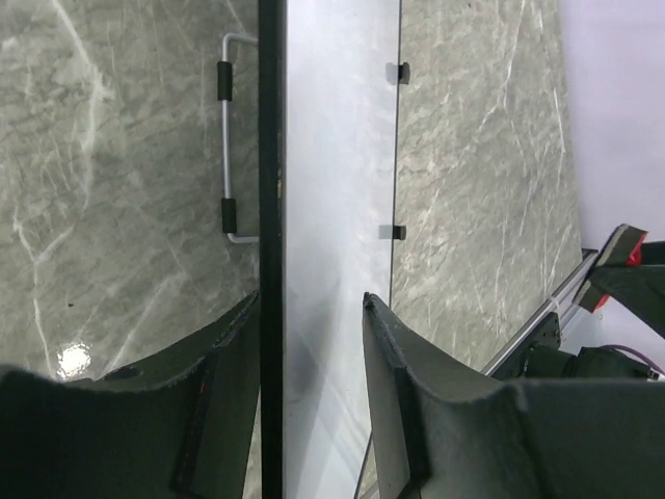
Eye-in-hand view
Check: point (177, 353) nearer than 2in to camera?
No.
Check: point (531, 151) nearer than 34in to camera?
Yes.
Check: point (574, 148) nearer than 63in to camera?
Yes.
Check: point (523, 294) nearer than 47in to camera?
Yes.
